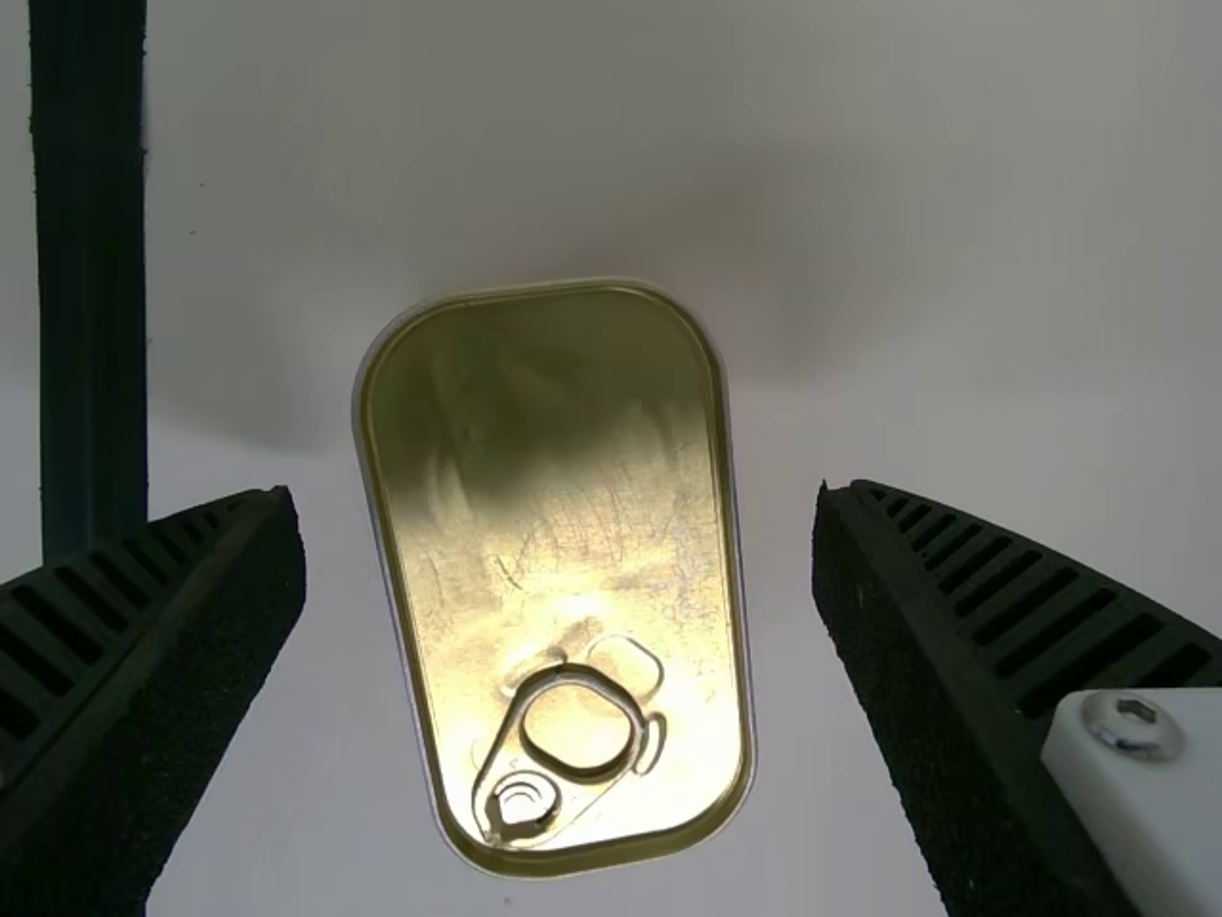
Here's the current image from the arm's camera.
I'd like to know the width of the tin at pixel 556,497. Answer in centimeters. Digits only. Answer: 5.5
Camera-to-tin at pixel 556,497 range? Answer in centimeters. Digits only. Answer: 11.5
